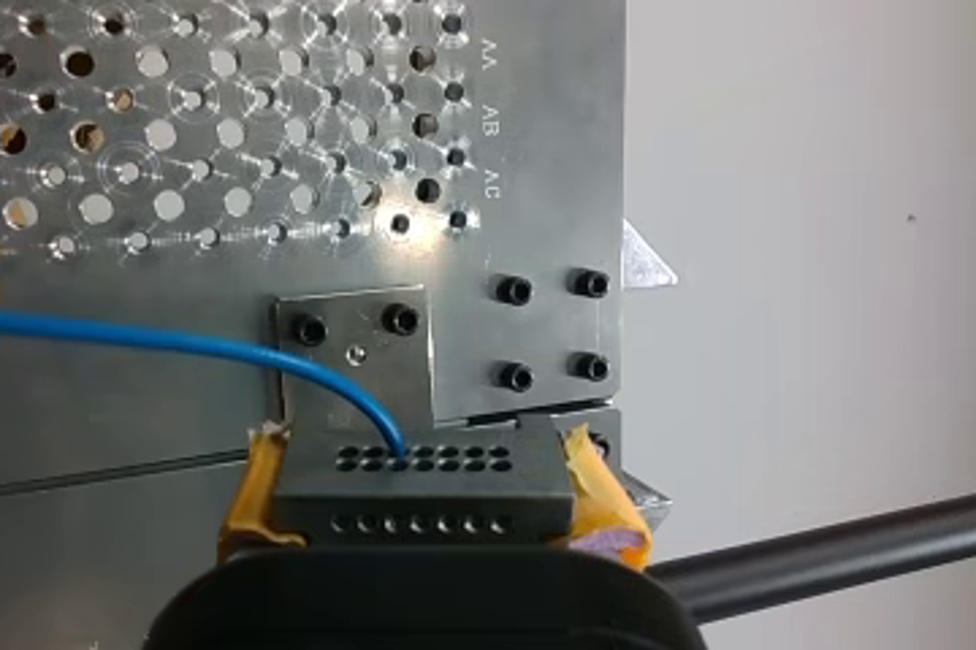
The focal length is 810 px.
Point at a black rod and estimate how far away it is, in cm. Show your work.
Location: (736, 580)
Endpoints: (812, 533), (825, 591)
Apparent span = √((825 - 812)² + (591 - 533)²) = 59 px
Physical span ≈ 2.7 cm
Depth = focal length · physical span / apparent span = 810 · 2.7 / 59 = 37.1 cm
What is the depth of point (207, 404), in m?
0.254
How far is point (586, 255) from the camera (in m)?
0.285
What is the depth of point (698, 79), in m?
0.310
